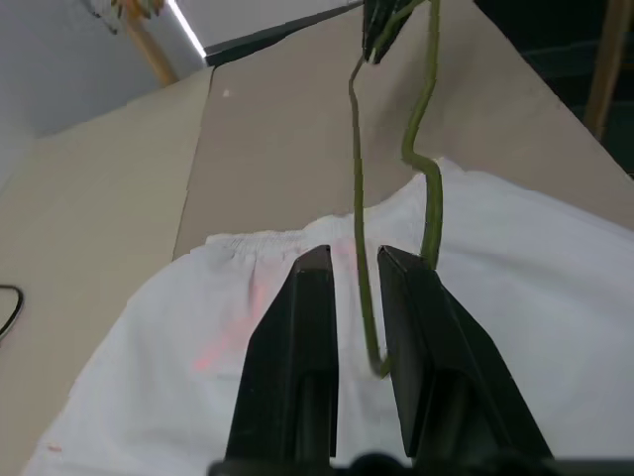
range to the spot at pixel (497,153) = 0.335 m
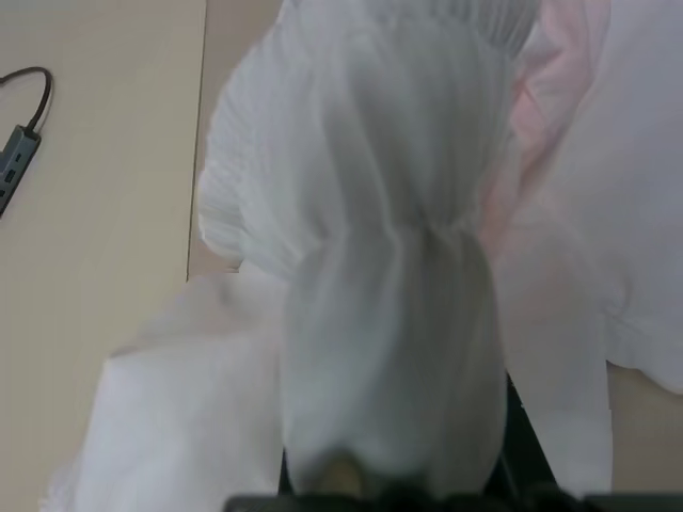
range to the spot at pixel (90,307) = 0.320 m
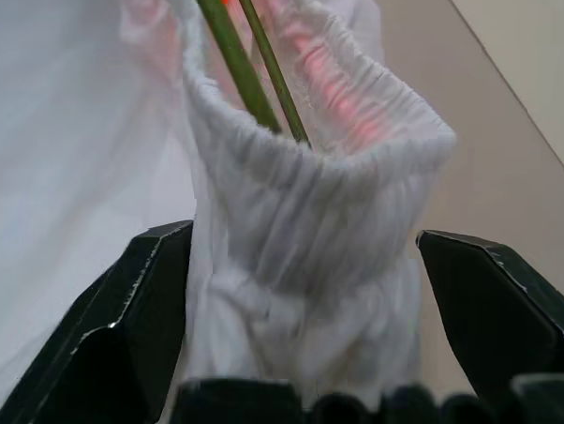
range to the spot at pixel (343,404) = 0.060 m
